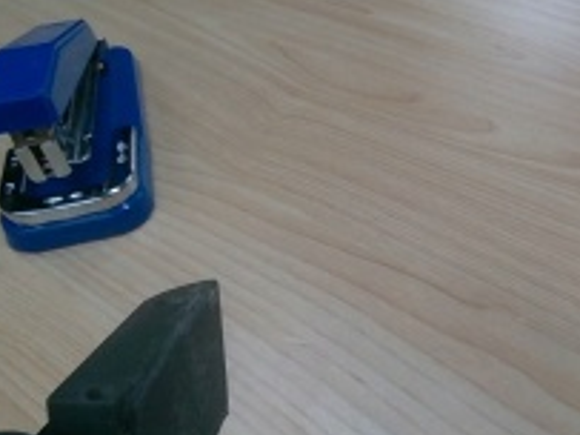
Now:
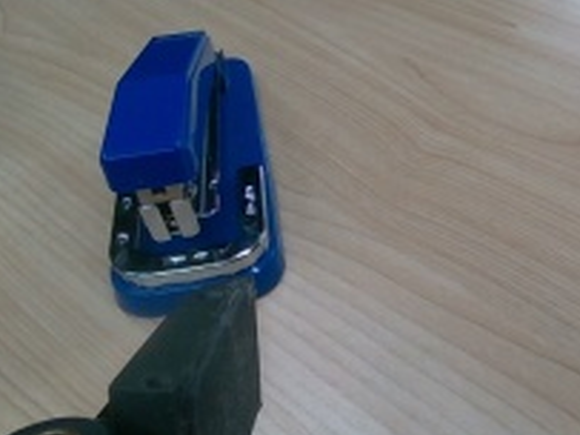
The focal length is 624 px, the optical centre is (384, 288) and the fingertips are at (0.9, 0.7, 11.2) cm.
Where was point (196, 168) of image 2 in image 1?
[66, 119]
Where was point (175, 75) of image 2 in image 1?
[45, 45]
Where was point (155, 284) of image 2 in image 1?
[39, 222]
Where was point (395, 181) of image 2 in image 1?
[254, 137]
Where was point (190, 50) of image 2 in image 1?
[65, 31]
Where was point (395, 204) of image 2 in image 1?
[253, 155]
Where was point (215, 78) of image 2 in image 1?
[97, 60]
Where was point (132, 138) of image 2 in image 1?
[3, 89]
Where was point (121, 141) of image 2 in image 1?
out of view
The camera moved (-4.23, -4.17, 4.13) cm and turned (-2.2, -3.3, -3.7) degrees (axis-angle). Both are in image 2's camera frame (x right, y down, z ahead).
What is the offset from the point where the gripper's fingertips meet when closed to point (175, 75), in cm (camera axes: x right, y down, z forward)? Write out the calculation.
In image 1: (45, 45)
Lens distortion: small
Corrected for the turn = (45, 45) rotated by (2.2, 3.3, 3.7) degrees = (102, 4)
Parallax in x = 102 - 175 = -73 px
Pixels from centre = 102 - 384 = -282 px
Depth = (focal length * move right - pixels from centre * move ahead) / parallax = (624 * (-4.23) - (-282) * 4.13) / (-73) = (-2639.52 - (-1164.66)) / (-73) = -1474.86 / (-73) = 20.2 cm
Right of the camera = (x - centre x) * depth / focal length = (175 - 384) * 20.2 / 624 = -6.8 cm
Down from the camera = (y - centre y) * depth / focal length = (75 - 288) * 20.2 / 624 = -6.9 cm
Offset = (right, down, depth) - fingertips = (-6.8, -6.9, 20.2) - (0.9, 0.7, 11.2) = (-7.7, -7.6, 9.0) cm
Between the fingers? no
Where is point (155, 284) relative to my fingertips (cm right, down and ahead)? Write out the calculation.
In image 1: (39, 222)
Lens distortion: small
Corrected for the turn = (39, 222) rotated by (2.2, 3.3, 3.7) degrees = (88, 179)
Parallax in y = 179 - 284 = -105 px
Pixels from centre = 179 - 288 = -109 px
Depth = (focal length * move down - pixels from centre * move ahead) / parallax = (624 * (-4.17) - (-109) * 4.13) / (-105) = (-2602.08 - (-450.17)) / (-105) = -2151.91 / (-105) = 20.5 cm
Right of the camera = (x - centre x) * depth / focal length = (155 - 384) * 20.5 / 624 = -7.5 cm
Down from the camera = (y - centre y) * depth / focal length = (284 - 288) * 20.5 / 624 = -0.1 cm
Offset = (right, down, depth) - fingertips = (-7.5, -0.1, 20.5) - (0.9, 0.7, 11.2) = (-8.4, -0.8, 9.3) cm
Between the fingers? no
